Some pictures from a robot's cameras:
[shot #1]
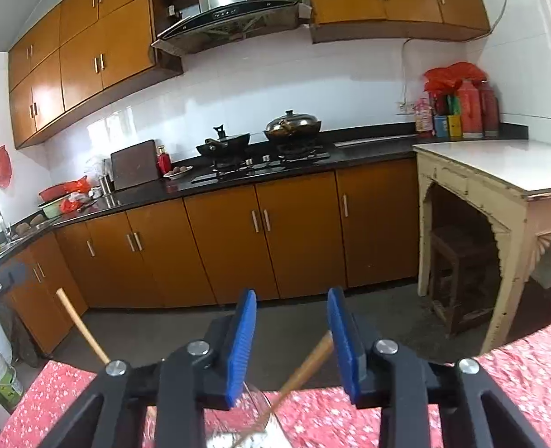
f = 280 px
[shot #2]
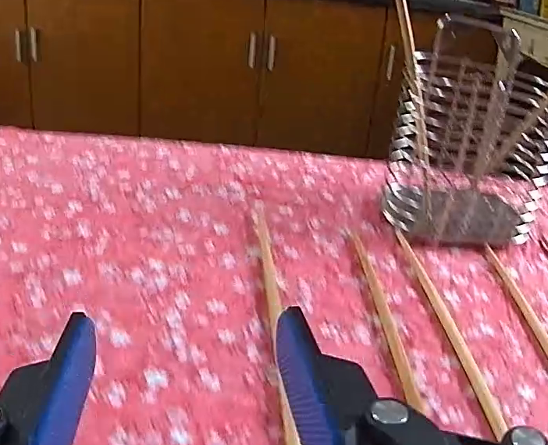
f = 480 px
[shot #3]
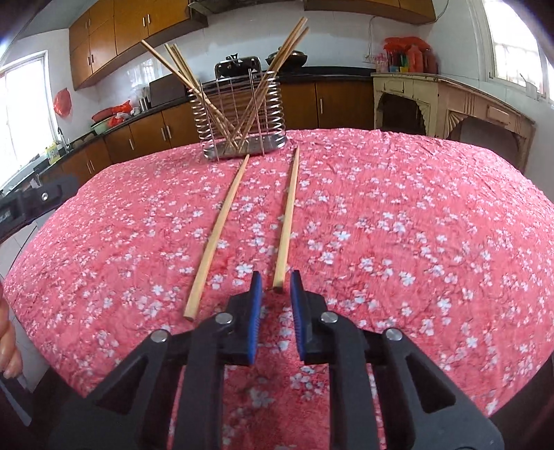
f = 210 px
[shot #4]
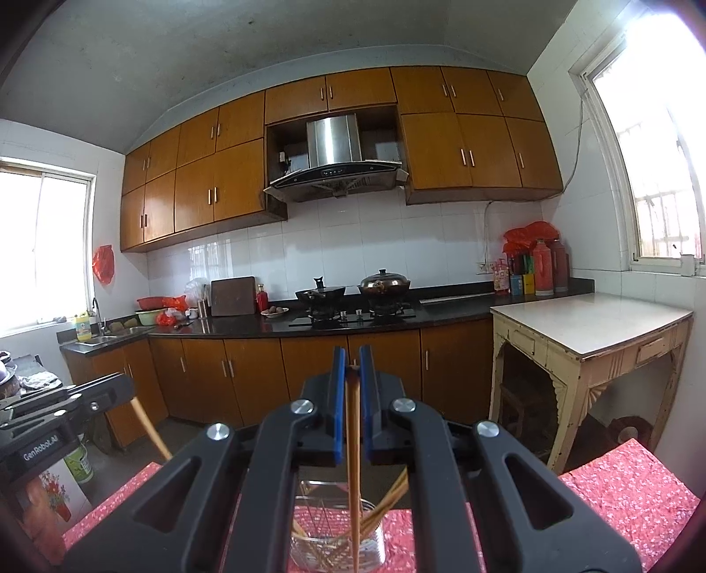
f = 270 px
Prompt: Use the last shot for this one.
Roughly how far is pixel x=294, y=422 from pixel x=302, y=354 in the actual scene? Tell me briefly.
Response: Pixel x=294, y=422 and pixel x=302, y=354 are 1.40 metres apart.

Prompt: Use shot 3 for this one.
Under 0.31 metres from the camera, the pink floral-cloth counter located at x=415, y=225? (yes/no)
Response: Yes.

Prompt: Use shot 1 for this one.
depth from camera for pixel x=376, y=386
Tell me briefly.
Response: The z-distance from the camera to pixel x=376, y=386 is 0.06 metres.

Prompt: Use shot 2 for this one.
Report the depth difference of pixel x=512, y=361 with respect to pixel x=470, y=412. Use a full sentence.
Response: Subtracting the depth of pixel x=470, y=412 from that of pixel x=512, y=361 gives 0.03 metres.

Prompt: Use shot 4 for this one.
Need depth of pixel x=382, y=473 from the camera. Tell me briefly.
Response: Judging by eye, pixel x=382, y=473 is 1.15 metres from the camera.

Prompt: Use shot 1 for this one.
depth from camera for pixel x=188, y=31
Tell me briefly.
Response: The z-distance from the camera to pixel x=188, y=31 is 1.13 metres.

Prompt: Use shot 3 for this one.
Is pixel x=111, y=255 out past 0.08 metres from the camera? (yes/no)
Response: Yes.

